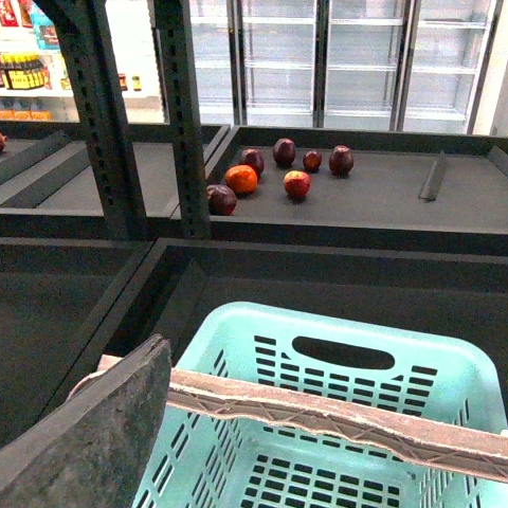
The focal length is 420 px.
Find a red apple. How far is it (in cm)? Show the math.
Position in the image: (296, 180)
Endpoints: (297, 170), (297, 199)
Apparent span = 199 − 170 = 29 px
Real span ≈ 8.1 cm
Depth = focal length × real span / apparent span = 420 × 8.1 / 29 = 117.3 cm
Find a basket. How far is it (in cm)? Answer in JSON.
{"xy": [210, 463], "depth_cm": 43.0}
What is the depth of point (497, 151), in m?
1.481
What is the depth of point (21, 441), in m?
0.063
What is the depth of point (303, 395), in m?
0.216
